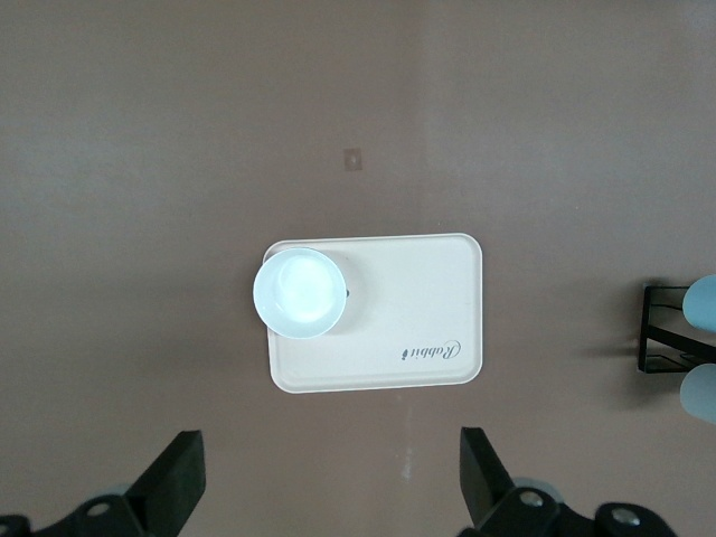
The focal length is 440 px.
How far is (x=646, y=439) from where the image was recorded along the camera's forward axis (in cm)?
66.7

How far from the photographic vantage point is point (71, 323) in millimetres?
605

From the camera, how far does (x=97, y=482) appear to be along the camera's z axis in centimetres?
63.7

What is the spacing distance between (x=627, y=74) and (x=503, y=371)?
1.483 ft

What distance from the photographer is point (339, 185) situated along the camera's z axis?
59.7cm

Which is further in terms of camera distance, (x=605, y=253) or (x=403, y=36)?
(x=605, y=253)

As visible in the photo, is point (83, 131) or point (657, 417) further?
point (657, 417)

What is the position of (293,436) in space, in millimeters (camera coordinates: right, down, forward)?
(-101, 242, 641)

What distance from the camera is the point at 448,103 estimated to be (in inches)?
23.16

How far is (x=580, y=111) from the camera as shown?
598 millimetres

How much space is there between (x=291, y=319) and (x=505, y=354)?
31.6 cm

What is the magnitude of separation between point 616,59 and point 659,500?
0.67 metres

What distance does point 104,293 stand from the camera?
0.60 meters

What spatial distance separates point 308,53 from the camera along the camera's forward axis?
1.876 ft

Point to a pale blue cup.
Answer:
[703, 303]

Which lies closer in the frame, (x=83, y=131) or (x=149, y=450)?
(x=83, y=131)

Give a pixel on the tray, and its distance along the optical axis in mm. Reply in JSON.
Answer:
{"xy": [425, 292], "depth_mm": 620}

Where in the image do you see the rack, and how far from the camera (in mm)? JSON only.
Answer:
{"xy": [660, 330], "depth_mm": 617}

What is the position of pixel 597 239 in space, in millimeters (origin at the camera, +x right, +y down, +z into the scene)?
(342, -48, 623)

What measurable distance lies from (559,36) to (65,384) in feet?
2.77
